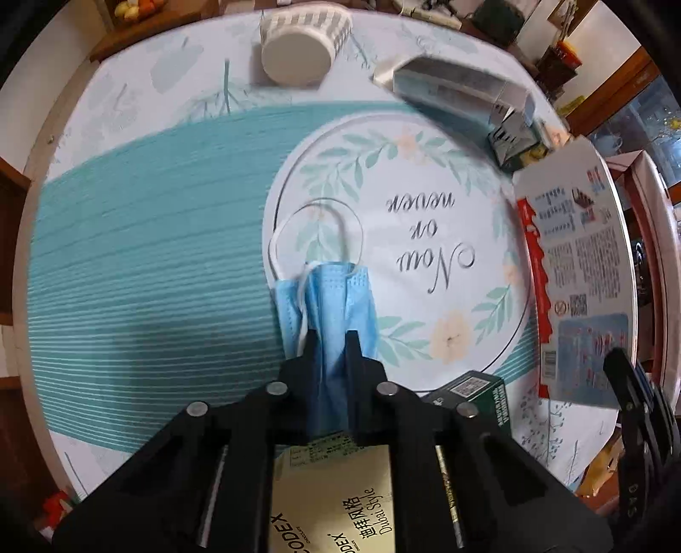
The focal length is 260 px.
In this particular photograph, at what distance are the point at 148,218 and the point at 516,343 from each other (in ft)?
0.90

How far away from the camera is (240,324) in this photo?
0.13 meters

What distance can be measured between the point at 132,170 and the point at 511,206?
0.30 m

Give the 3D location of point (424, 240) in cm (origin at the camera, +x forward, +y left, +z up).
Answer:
(15.9, -5.7, 1.8)

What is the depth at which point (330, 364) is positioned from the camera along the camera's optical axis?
0.336 ft

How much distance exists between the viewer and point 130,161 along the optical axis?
14.0cm

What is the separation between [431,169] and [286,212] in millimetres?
108

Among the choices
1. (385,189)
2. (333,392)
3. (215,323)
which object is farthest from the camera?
(385,189)

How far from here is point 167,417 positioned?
0.12m

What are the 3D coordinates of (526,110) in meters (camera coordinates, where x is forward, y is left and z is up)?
(0.126, -0.141, 0.117)

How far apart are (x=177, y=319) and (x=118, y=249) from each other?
6.8 centimetres

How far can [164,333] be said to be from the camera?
0.12 metres

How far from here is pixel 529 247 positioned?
162mm

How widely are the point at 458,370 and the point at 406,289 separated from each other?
66mm

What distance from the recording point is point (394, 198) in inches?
6.37

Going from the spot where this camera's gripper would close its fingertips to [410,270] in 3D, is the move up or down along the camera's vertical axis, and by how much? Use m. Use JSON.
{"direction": "up", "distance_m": 0.034}

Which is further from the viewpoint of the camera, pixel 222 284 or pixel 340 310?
pixel 222 284

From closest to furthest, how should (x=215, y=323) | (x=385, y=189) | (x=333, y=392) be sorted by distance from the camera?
(x=333, y=392), (x=215, y=323), (x=385, y=189)

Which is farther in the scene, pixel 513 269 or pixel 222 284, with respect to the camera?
pixel 513 269

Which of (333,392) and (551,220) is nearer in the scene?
(333,392)

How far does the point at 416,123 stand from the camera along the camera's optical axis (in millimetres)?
179

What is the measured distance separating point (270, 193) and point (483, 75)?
0.20 metres

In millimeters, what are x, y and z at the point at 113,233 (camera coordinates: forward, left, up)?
(129, 152, 24)

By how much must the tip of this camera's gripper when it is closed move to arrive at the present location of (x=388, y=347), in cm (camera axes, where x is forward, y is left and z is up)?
(1.5, -3.1, -1.1)

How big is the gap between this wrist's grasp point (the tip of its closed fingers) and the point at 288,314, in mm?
26

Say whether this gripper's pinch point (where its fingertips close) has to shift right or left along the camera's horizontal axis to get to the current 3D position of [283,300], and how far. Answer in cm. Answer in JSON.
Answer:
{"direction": "left", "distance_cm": 2.7}

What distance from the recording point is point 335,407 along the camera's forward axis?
0.10 metres
